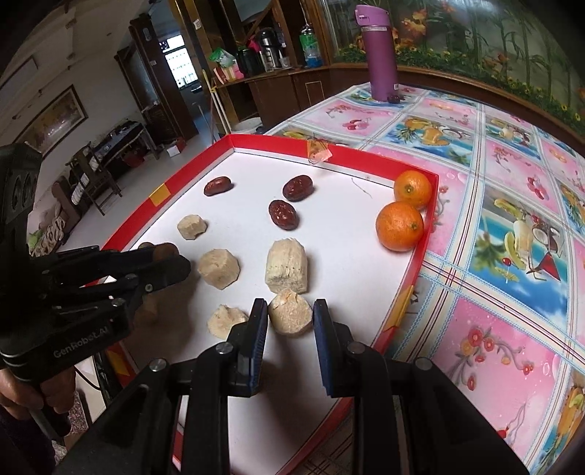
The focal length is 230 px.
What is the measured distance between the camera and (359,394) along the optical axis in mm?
52

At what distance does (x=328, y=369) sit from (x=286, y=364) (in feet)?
0.177

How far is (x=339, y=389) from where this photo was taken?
0.200 feet

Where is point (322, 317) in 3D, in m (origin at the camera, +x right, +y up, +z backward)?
(0.015, -0.032, -0.097)

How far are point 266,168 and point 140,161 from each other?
3.973 m

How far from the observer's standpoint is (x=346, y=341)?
3.24 inches

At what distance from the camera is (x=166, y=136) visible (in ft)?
10.138

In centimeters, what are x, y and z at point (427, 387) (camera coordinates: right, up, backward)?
(4.2, -4.3, -5.0)

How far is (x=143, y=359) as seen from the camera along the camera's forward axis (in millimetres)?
128

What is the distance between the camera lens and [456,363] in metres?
0.090

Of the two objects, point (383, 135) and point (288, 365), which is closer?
point (288, 365)

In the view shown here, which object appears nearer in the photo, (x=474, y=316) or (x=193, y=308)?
(x=474, y=316)

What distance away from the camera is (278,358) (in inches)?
4.59

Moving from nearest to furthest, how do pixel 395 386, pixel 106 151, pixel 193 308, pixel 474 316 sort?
pixel 395 386 < pixel 474 316 < pixel 193 308 < pixel 106 151

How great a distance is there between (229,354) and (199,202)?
0.633 ft

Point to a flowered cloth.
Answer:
(493, 182)

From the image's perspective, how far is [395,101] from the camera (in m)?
0.339

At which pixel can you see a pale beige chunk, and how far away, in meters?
[291, 316], 0.114 meters

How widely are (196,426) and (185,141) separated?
368.0 cm
